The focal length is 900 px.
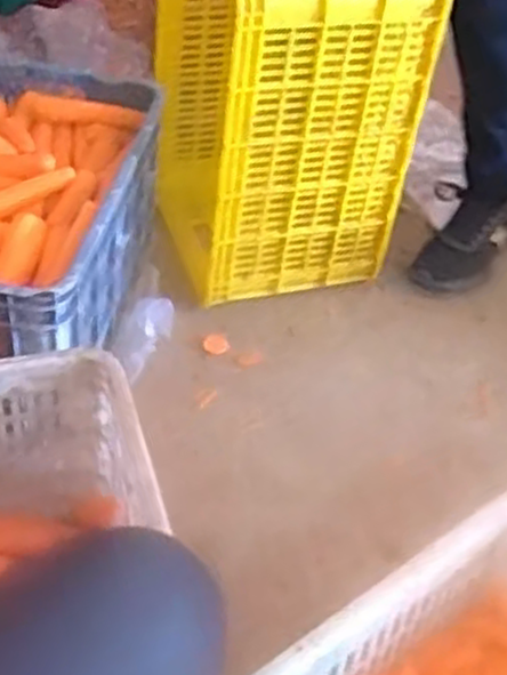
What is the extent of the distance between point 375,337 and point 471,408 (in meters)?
0.184

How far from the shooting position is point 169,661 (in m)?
0.482

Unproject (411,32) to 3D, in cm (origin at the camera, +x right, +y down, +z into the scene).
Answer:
(21.2, -41.0, 120.4)

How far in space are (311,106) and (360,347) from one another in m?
0.390

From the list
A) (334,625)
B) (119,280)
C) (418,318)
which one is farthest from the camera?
(418,318)

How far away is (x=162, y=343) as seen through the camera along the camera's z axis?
1.316 m

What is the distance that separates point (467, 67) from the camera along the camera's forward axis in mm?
1378

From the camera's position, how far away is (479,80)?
1.375 meters

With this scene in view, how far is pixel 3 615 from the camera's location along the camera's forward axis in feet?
1.593

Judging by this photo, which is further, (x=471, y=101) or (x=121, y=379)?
(x=471, y=101)

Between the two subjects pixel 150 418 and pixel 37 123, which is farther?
pixel 37 123

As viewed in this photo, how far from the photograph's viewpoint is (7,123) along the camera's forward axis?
1.360 m

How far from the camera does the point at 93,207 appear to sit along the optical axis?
3.803 ft

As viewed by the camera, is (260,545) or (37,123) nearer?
(260,545)

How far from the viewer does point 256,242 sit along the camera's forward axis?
1355mm

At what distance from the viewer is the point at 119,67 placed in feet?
5.903

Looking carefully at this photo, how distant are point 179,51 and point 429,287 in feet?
1.905

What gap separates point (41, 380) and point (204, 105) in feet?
2.663

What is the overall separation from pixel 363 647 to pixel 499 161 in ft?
3.127

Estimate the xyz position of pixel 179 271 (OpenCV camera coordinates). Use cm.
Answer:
(-13.6, -12.3, 165.2)

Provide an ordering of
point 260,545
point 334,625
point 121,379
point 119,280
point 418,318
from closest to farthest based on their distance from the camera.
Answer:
point 334,625 < point 121,379 < point 260,545 < point 119,280 < point 418,318

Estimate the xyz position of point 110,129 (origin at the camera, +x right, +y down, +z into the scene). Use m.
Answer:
(-0.217, -0.315, 1.352)

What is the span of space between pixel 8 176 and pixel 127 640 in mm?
900
